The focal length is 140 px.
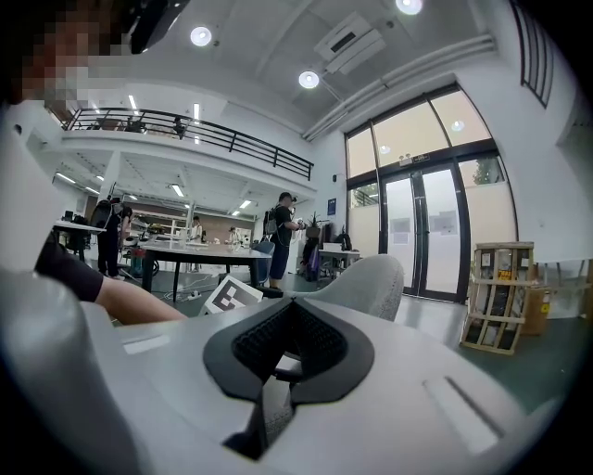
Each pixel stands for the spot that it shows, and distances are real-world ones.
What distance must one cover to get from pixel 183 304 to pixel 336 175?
4.182 meters

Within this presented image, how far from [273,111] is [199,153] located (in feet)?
9.531

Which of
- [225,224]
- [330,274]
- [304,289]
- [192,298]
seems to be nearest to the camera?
[192,298]

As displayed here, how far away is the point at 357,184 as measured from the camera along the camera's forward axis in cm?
340.4

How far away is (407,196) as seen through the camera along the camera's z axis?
2.379 meters

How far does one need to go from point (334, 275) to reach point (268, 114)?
512.0cm

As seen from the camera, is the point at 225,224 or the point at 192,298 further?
the point at 225,224

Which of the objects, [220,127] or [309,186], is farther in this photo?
[309,186]

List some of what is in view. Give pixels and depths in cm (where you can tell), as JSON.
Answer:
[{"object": "wooden crate", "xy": [501, 297]}, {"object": "dark table", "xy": [199, 252], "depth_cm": 51.8}]

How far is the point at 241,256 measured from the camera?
2.078ft

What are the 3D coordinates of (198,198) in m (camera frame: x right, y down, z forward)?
(-4.088, -1.466, 5.130)

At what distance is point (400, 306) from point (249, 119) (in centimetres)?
574.4

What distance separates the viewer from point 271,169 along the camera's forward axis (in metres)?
3.476

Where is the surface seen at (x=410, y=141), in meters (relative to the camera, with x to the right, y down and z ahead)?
(2.564, -2.050, 2.277)

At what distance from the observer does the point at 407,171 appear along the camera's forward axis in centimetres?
237.5

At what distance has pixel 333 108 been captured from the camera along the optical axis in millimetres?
3723

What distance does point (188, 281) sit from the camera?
203.0 centimetres

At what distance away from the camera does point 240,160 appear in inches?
117.78
